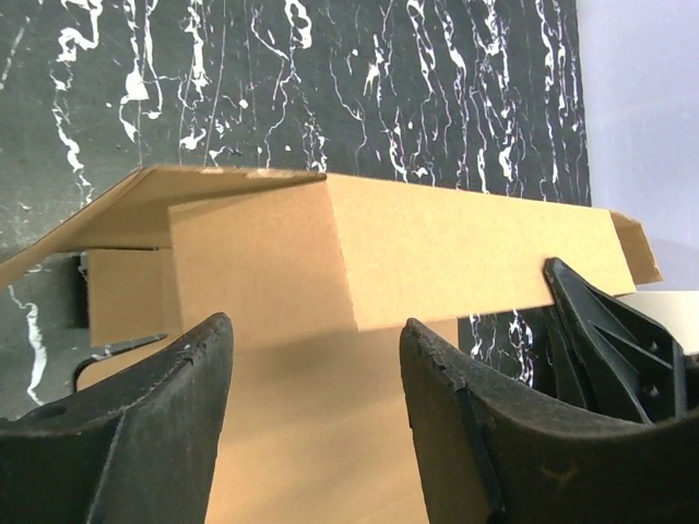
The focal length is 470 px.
The spot at (691, 276) and the spot at (122, 108): which is further from the camera? Return JSON. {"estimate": "spot at (691, 276)"}
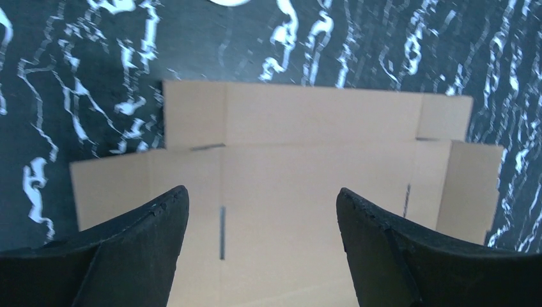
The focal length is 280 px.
The spot at (464, 184) and the spot at (82, 174): which is further from the camera? Return JSON. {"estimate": "spot at (464, 184)"}
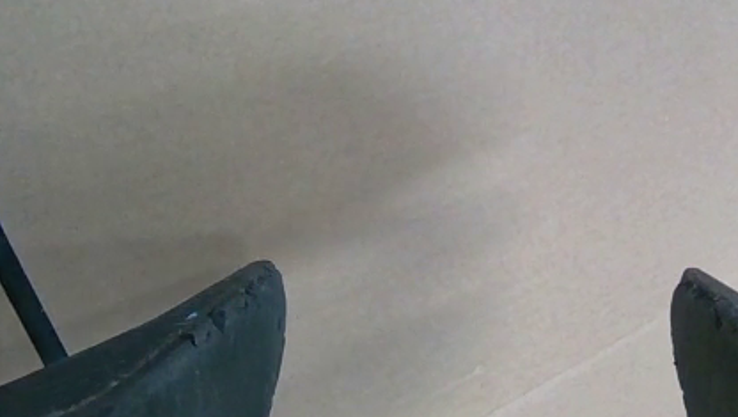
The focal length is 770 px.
The spot at (15, 27) and the spot at (286, 121): which is further from the camera? Return JSON. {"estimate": "spot at (286, 121)"}
